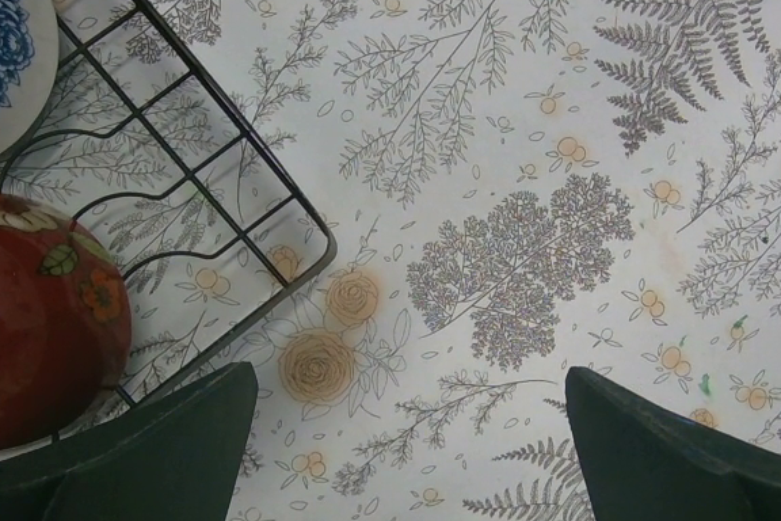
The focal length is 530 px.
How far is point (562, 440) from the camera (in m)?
0.296
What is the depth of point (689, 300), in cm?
30.0
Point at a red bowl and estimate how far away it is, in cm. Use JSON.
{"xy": [61, 320], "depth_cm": 20.1}
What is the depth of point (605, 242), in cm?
29.2
